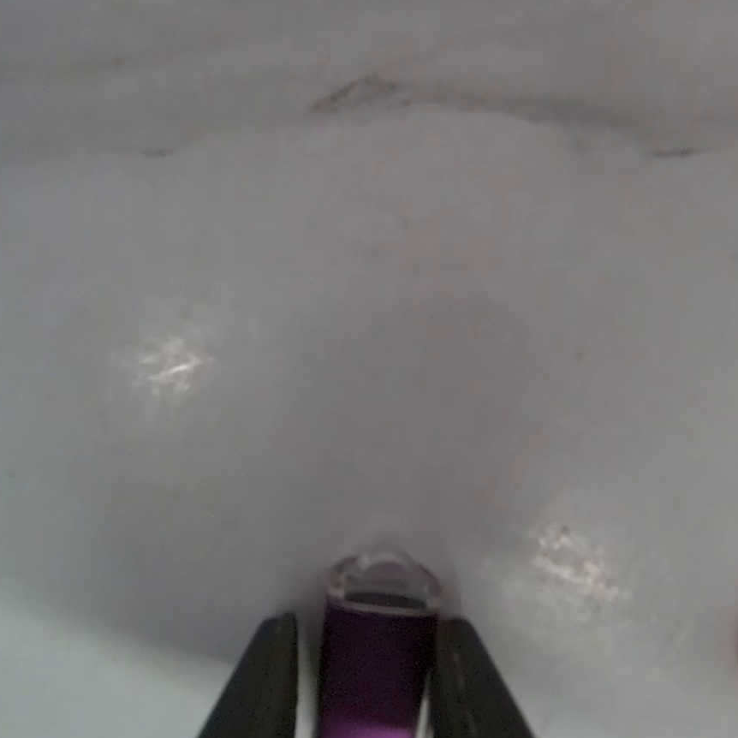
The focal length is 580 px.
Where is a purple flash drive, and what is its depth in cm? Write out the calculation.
Pixel: (382, 591)
Opposite edges: (318, 692), (420, 703)
Size in pixels = sqrt((420 - 318)^2 + (703 - 692)^2) = 103 px
True size: about 1.6 cm
Depth = focal length * true size / size in pixels = 580 * 1.6 / 103 = 9.0 cm
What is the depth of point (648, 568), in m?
0.09
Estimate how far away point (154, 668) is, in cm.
9.7
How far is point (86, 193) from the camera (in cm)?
7.6
